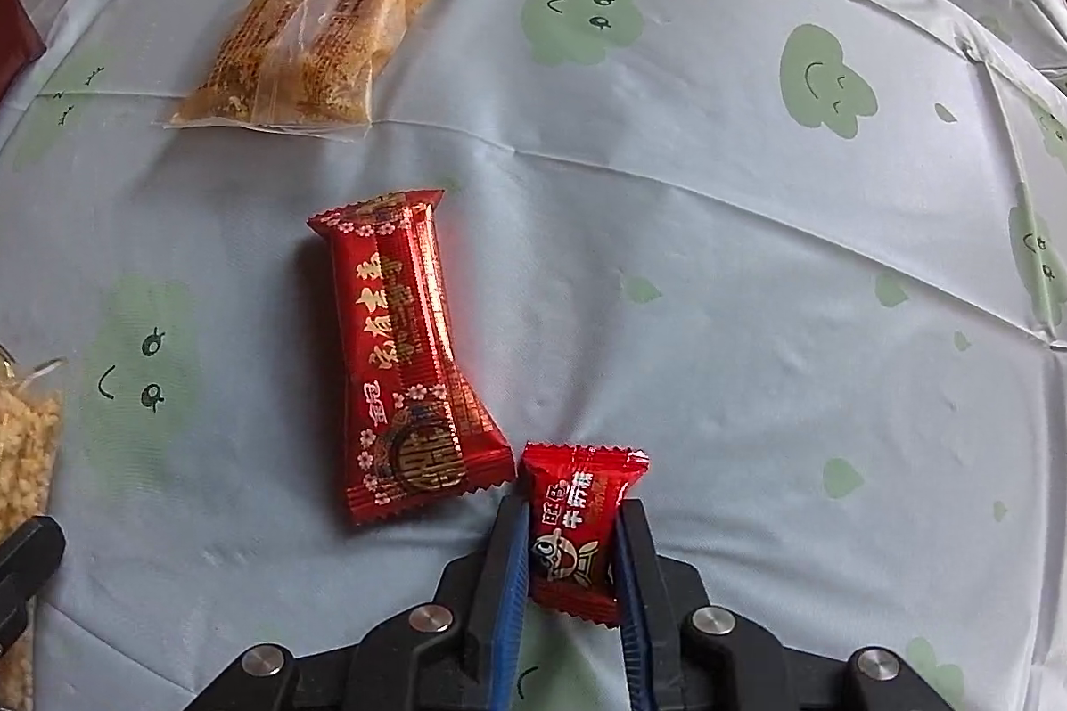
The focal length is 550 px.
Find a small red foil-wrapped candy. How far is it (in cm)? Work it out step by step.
Position in the image: (578, 518)
Edge pixels: (554, 610), (588, 445)
Span in the image = √((588 - 554)² + (610 - 445)²) = 168 px
True span ≈ 3.7 cm
Distance = focal length × true span / span in the image = 550 × 3.7 / 168 = 12.1 cm
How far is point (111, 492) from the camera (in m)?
0.10
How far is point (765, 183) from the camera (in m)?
0.16
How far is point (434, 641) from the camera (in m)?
0.07
